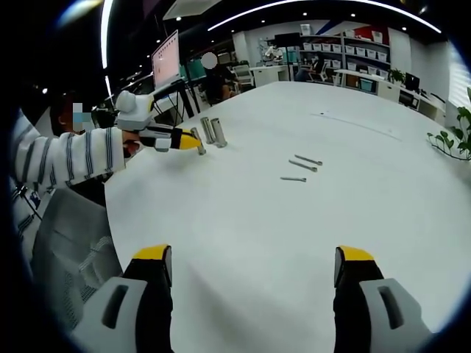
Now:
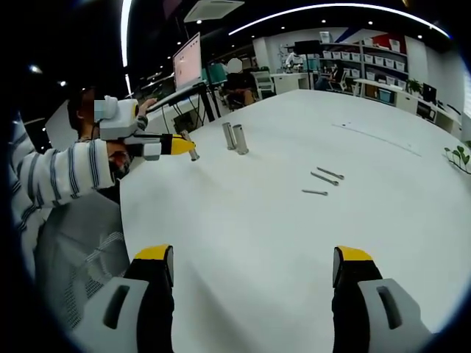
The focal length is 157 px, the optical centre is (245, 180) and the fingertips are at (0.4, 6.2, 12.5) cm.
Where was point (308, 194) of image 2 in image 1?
[287, 181]
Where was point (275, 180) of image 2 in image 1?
[254, 170]
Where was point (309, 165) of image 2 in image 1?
[287, 154]
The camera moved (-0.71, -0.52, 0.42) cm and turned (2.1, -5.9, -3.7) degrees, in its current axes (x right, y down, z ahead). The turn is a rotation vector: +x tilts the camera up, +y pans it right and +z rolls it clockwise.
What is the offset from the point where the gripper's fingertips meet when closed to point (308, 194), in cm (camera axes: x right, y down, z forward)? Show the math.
In image 1: (287, 181)
Lens distortion: small
With the camera's turn undone = (287, 181) rotated by (-2.1, 5.9, 3.7) degrees = (305, 190)
Disparity in y = 190 - 194 = -4 px, too small to triangulate
Depth ≈ 21.8 cm
Right of the camera ≈ 9.4 cm
Down from the camera ≈ 2.1 cm
Offset = (right, down, depth) - fingertips = (9.4, 2.1, 21.8) - (0.4, 6.2, 12.5) = (9.0, -4.1, 9.3) cm
Between the fingers? no
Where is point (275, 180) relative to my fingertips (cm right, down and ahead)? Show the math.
In image 1: (254, 170)
Lens distortion: small
With the camera's turn undone = (254, 170) rotated by (-2.1, 5.9, 3.7) degrees = (271, 177)
Disparity in x = 271 - 275 = -4 px, too small to triangulate
Depth ≈ 25.7 cm
Right of the camera ≈ 5.1 cm
Down from the camera ≈ 0.1 cm
Offset = (right, down, depth) - fingertips = (5.1, 0.1, 25.7) - (0.4, 6.2, 12.5) = (4.7, -6.1, 13.2) cm
Between the fingers? no
